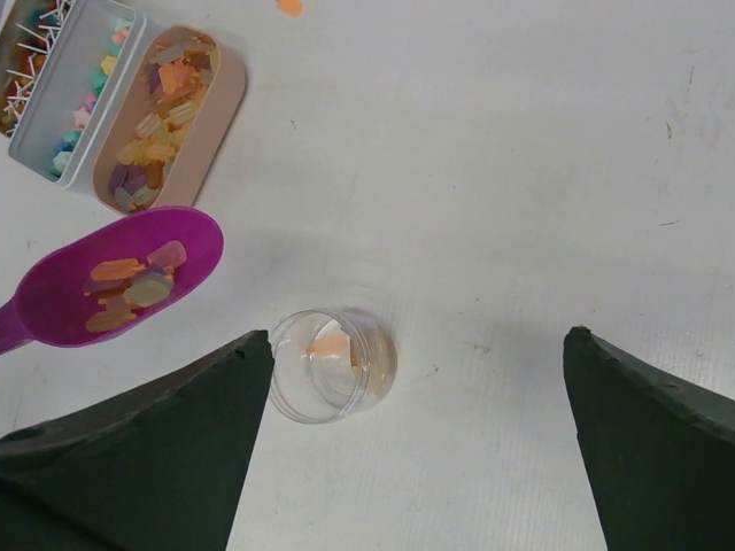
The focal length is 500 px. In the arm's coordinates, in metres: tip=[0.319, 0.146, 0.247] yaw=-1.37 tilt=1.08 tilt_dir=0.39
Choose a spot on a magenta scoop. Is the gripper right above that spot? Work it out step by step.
Magenta scoop: at (45, 315)
Where the gripper would land: (520, 352)
Gap right in the picture: about -0.247 m
Gap up in the picture: about 0.020 m
Picture right, in the arm's axes = (cos(yaw), sin(yaw)) = (cos(-1.37), sin(-1.37)) = (0.199, -0.980)
Picture up, in the arm's axes = (-sin(yaw), cos(yaw)) = (0.980, 0.199)
Move = gap right * picture right + gap up * picture up = -0.247 * (0.199, -0.980) + 0.020 * (0.980, 0.199) = (-0.030, 0.246) m
Goal = tip + move = (0.319, 0.146) + (-0.030, 0.246) = (0.289, 0.392) m
Distance to move = sqrt((-0.030)^2 + 0.246^2) = 0.248 m
Lined up (within 0.02 m)? 0.248 >= 0.02, so no
